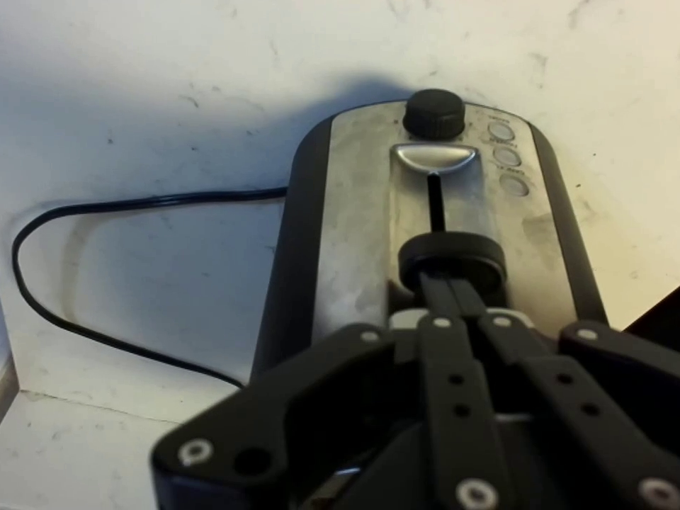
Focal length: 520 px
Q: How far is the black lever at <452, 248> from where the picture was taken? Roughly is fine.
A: 17 cm
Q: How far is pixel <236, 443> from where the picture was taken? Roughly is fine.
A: 9 cm
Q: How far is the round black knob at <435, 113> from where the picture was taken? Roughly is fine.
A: 23 cm
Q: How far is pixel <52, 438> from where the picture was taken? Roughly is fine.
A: 54 cm
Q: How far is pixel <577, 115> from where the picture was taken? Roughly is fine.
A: 28 cm
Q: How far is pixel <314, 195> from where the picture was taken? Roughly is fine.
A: 23 cm
